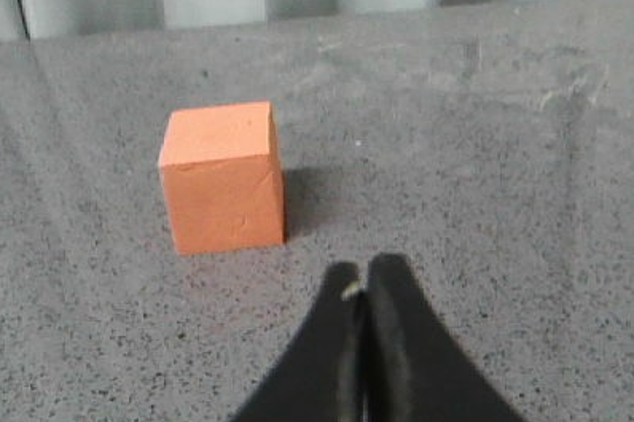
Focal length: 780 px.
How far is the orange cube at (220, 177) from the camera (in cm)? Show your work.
Real span ≈ 8.3 cm
Endpoints: (213, 107), (229, 251)
Apparent span = √((229 - 213)² + (251 - 107)²) = 145 px
Depth = focal length · real span / apparent span = 780 · 8.3 / 145 = 44.6 cm
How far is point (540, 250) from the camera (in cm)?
42.6
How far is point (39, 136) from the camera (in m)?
0.575
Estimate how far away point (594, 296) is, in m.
0.392
